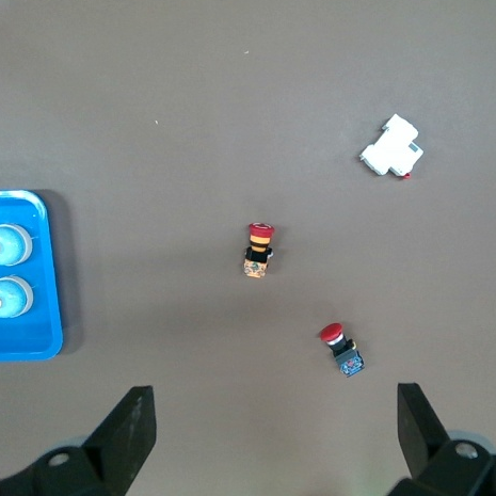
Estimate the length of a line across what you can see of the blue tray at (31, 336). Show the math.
Real span ≈ 26.0 cm
Opposite edges: (5, 191), (11, 360)
Apparent span = √((11 − 5)² + (360 − 191)²) = 169 px
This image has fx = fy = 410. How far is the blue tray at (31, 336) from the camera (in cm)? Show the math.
Distance from the camera = focal length × real span ÷ apparent span = 410 × 26.0 ÷ 169 = 63.1 cm
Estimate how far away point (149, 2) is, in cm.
58.5
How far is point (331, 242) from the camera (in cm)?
63.4
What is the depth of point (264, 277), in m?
0.64
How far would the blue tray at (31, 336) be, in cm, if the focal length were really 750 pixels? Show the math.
Distance from the camera = focal length × real span ÷ apparent span = 750 × 26.0 ÷ 169 = 115.4 cm
